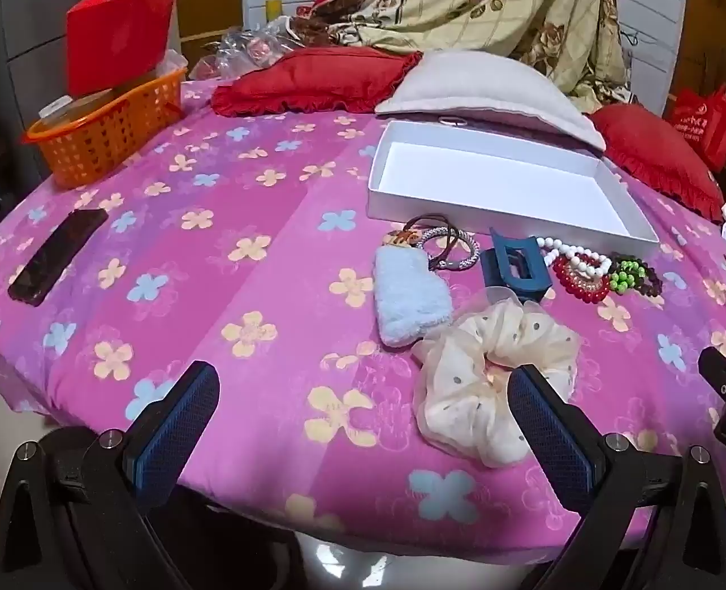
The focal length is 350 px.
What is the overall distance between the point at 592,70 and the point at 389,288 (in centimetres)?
122.8

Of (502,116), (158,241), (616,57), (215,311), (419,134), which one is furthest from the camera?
(616,57)

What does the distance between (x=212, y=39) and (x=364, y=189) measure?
1.31m

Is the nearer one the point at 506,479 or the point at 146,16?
the point at 506,479

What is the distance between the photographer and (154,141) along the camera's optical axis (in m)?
0.48

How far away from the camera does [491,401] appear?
0.18 meters

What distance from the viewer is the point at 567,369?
20.6 cm

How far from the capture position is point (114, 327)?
0.783 feet

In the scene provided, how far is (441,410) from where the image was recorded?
18.1cm

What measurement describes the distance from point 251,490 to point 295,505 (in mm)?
26

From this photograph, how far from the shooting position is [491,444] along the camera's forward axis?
16.7 centimetres

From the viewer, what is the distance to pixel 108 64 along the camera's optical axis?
33.6cm

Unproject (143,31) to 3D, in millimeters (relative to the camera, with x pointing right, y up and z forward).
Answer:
(-350, 408, 347)

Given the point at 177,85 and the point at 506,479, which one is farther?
the point at 177,85

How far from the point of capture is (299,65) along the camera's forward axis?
1.873 ft

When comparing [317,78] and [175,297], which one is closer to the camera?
[175,297]

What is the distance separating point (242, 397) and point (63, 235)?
34.0cm

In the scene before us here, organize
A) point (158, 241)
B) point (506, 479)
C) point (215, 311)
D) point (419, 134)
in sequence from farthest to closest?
point (419, 134), point (158, 241), point (215, 311), point (506, 479)

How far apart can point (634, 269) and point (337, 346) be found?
32.5 centimetres

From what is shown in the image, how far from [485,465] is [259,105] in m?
0.65

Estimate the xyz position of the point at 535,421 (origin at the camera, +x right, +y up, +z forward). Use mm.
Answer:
(51, -38, 90)

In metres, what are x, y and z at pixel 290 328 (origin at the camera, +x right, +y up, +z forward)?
(-0.052, -0.024, 0.248)

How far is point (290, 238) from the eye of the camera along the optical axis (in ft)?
1.04
